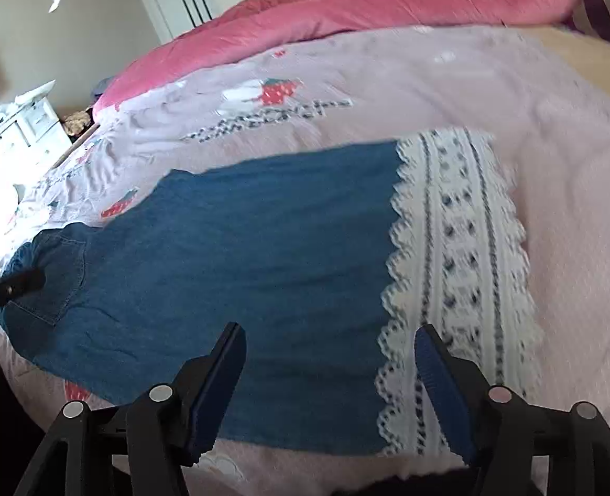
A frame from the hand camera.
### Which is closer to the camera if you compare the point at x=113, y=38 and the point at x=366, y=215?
the point at x=366, y=215

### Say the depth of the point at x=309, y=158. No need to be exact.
~0.25 metres

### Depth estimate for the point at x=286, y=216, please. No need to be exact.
~0.21 metres

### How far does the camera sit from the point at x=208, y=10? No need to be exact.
~2.58 metres

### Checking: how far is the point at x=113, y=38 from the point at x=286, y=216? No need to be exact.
~3.23 metres

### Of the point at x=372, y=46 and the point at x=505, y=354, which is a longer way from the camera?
the point at x=372, y=46

